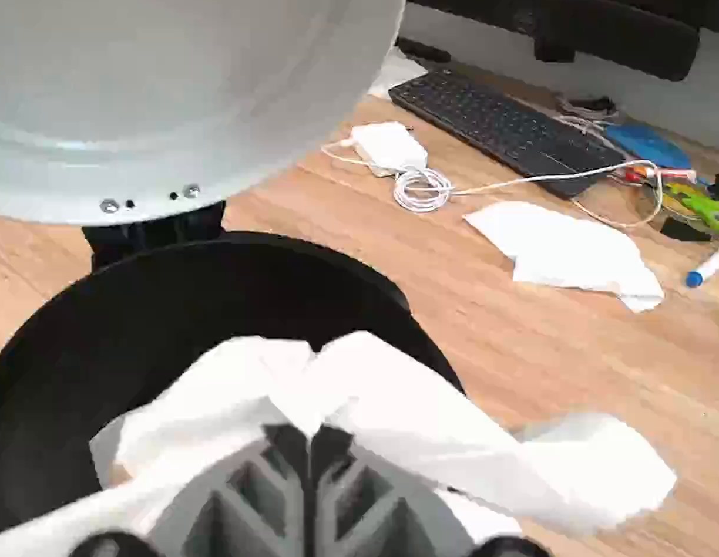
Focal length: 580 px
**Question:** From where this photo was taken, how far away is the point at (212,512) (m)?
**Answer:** 0.092 metres.

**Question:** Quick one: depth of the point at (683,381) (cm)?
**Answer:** 52.3 centimetres.

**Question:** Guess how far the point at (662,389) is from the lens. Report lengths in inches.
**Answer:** I'd estimate 20.2 inches.

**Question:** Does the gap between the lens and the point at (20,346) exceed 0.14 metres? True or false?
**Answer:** true

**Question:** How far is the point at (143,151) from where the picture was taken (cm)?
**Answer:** Depth: 24.2 centimetres.

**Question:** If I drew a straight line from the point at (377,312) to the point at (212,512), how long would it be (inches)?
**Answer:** It comes to 5.1 inches.

